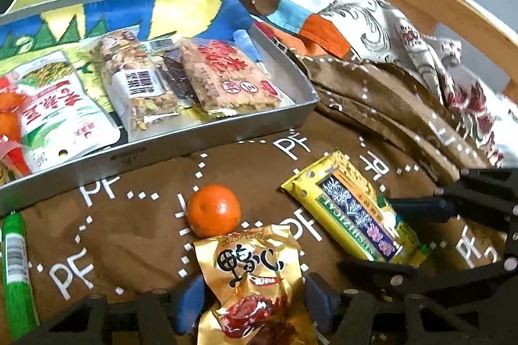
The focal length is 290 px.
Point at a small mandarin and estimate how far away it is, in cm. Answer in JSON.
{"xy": [213, 211], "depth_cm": 16.7}
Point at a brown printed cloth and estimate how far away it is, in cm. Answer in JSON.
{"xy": [127, 246], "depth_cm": 15.4}
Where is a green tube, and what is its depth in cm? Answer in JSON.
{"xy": [17, 274], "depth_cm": 11.8}
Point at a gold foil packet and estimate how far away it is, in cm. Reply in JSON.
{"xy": [256, 298], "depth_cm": 14.0}
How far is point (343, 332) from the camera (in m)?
0.073
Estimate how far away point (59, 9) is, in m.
0.221
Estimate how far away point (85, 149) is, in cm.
17.7
